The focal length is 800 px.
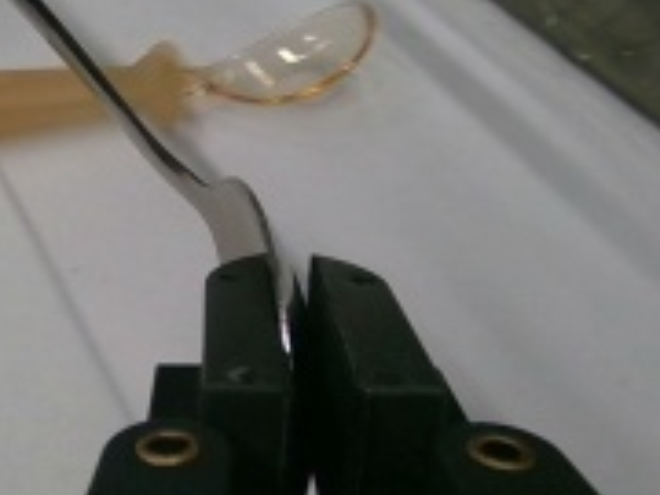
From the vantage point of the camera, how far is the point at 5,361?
165mm

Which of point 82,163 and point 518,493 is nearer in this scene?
point 518,493

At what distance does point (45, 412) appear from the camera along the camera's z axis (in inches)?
6.27

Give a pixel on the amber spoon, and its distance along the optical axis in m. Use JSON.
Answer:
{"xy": [130, 93], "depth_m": 0.195}

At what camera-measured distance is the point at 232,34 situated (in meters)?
0.218

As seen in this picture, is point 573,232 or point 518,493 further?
point 573,232

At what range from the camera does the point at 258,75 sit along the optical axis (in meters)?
0.207

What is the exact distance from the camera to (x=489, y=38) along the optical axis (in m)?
0.214

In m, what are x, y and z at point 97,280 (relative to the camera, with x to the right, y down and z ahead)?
(-0.053, 0.007, 0.176)

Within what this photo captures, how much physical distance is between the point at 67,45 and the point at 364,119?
0.261 feet

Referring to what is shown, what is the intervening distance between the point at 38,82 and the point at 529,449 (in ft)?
0.530

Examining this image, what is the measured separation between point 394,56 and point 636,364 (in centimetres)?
9.6

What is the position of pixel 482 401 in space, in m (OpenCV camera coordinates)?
(0.029, 0.030, 0.162)

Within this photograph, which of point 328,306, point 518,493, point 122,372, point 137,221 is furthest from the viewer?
point 137,221

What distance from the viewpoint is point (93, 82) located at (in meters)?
0.193

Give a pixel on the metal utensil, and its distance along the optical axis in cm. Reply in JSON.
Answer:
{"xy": [75, 56], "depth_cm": 19.8}

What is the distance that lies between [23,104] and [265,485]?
0.485 ft

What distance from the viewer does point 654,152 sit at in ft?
0.637

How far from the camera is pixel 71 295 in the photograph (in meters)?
0.174
